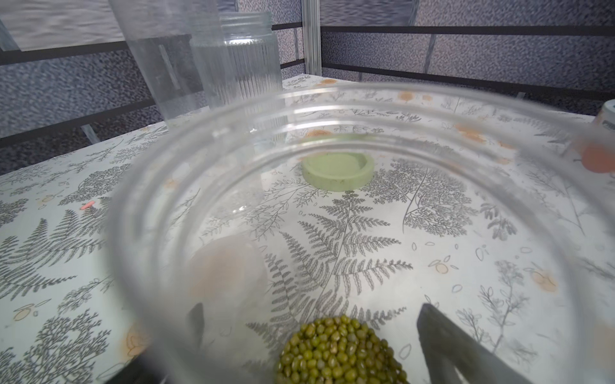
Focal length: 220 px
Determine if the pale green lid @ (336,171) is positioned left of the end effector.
No
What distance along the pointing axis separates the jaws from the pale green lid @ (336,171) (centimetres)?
To be level with the pale green lid @ (336,171), the gripper must still advance 15.4 cm.
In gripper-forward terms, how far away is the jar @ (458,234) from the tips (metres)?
Looking down the gripper's axis, the fingertips are behind the jar @ (458,234) by 0.076 m.
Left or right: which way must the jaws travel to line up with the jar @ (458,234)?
From the hand's current position, the jar @ (458,234) is to the right.
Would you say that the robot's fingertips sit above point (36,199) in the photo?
No.
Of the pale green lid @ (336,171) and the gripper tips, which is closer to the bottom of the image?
The gripper tips are nearer the bottom of the image than the pale green lid @ (336,171).
